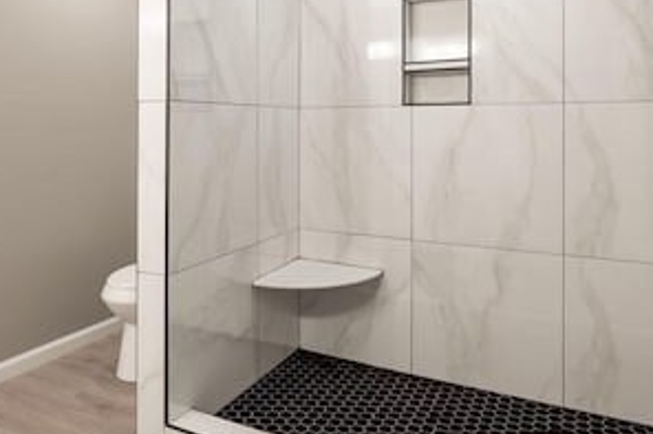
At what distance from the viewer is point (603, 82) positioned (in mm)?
2397

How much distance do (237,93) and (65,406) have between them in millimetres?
1557

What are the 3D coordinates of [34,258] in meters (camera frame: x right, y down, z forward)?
(-1.49, 0.20, 2.89)

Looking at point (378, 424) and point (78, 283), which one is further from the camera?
point (78, 283)

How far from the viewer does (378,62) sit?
2787 mm

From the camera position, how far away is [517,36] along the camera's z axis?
250 centimetres

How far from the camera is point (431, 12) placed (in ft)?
8.81

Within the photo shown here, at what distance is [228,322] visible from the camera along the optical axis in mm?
2544

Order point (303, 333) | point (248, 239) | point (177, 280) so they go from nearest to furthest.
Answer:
point (177, 280) → point (248, 239) → point (303, 333)

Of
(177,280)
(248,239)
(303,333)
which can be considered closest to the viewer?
(177,280)

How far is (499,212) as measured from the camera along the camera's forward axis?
8.69ft

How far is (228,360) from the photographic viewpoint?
2563 mm

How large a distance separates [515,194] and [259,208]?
1123 mm

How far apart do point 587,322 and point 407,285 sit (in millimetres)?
751

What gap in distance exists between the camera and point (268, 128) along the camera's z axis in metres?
2.72

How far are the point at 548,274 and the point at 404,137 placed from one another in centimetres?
83

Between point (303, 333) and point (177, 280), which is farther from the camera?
point (303, 333)

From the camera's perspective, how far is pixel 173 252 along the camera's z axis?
2.18m

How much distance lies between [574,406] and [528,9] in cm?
164

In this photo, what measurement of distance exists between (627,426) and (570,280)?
56cm

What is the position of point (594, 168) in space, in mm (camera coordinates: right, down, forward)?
(1063, -217, 2468)

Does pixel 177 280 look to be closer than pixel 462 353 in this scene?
Yes

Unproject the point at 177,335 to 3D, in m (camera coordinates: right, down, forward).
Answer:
(-0.57, 0.43, 2.25)
